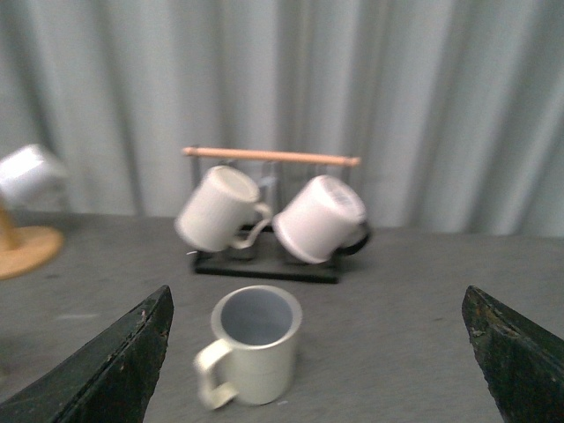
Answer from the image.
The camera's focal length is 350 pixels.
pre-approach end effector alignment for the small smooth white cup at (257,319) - Left 37 mm and down 235 mm
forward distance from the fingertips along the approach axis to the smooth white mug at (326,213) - 306 mm
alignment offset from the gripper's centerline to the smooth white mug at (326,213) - Right 46 mm and down 148 mm
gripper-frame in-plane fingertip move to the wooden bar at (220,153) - Left 100 mm and down 108 mm
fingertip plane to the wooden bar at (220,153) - 412 mm
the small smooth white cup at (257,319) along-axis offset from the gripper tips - 213 mm
